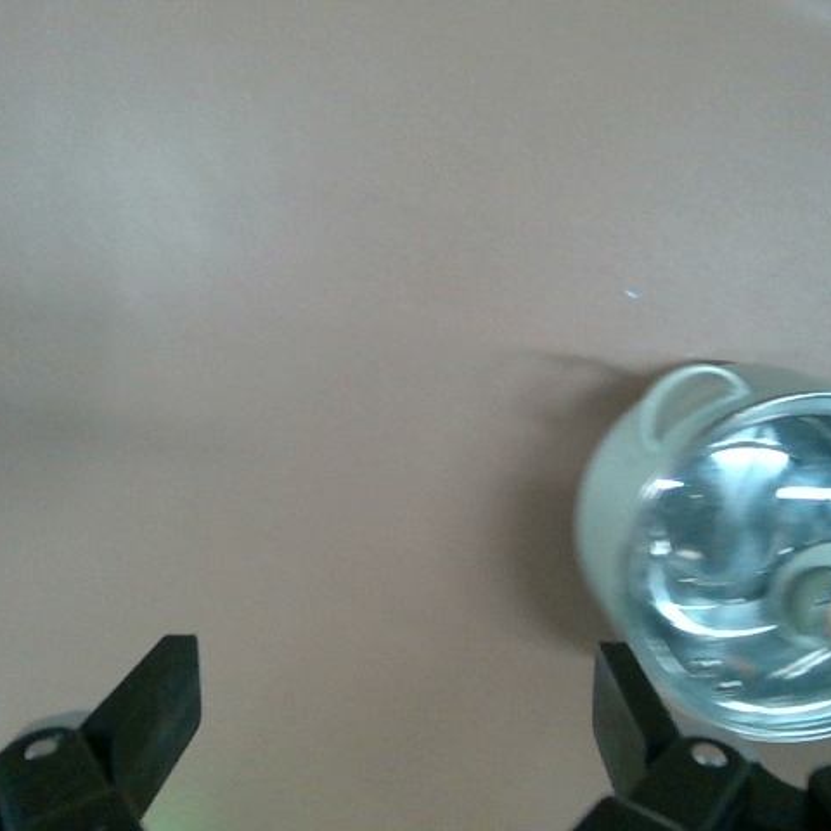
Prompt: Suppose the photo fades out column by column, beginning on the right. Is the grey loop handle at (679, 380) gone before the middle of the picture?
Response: yes

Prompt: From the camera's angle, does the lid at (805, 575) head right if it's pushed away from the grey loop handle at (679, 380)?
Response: yes

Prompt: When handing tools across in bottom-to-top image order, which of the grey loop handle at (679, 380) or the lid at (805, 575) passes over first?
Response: the lid

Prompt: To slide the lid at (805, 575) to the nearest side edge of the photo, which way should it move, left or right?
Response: right

